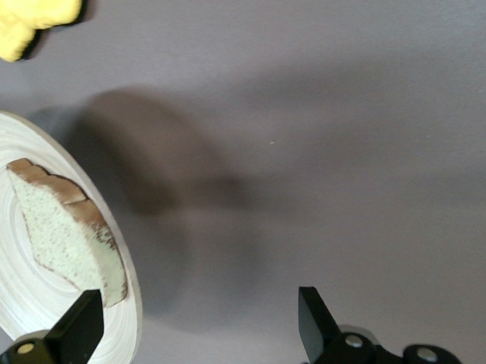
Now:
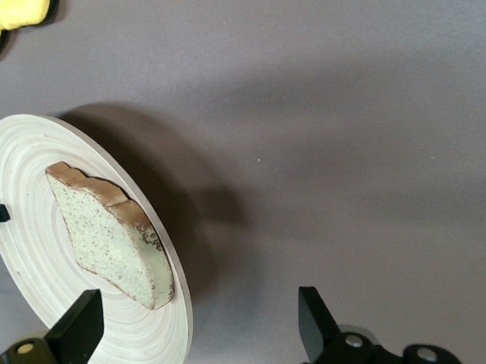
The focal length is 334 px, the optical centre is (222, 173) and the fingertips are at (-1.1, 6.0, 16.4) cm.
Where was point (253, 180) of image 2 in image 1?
[257, 170]
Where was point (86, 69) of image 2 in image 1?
[112, 64]
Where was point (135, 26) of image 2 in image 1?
[159, 23]
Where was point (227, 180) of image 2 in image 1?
[231, 170]
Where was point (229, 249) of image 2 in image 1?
[226, 234]
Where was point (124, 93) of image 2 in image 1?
[147, 84]
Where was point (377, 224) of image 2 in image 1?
[377, 208]
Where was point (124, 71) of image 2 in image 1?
[148, 65]
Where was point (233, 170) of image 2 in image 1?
[241, 158]
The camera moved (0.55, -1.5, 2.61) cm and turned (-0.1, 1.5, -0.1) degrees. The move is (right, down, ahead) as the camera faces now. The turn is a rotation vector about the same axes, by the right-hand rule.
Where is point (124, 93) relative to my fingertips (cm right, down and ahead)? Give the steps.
In image 1: (147, 84)
Lens distortion: small
With the camera's turn undone = (147, 84) rotated by (0.1, -1.5, 0.1) degrees = (138, 83)
Shift in x = 138 - 124 = 14 px
Pixels from centre = 138 - 222 = -84 px
Depth = (focal length · move right - pixels from centre · move ahead) / shift = (334 · 0.55 - (-84) · 2.61) / 14 = (183.7 - (-219.24)) / 14 = 402.94 / 14 = 28.8 cm
Right of the camera = (x - centre x) · depth / focal length = (124 - 222) · 28.8 / 334 = -8.5 cm
Down from the camera = (y - centre y) · depth / focal length = (93 - 173) · 28.8 / 334 = -6.9 cm
From the fingertips = (right, down, depth) - fingertips = (-8.5, -6.9, 28.8) - (-1.1, 6.0, 16.4) = (-7.4, -12.9, 12.4) cm
Between the fingers? no
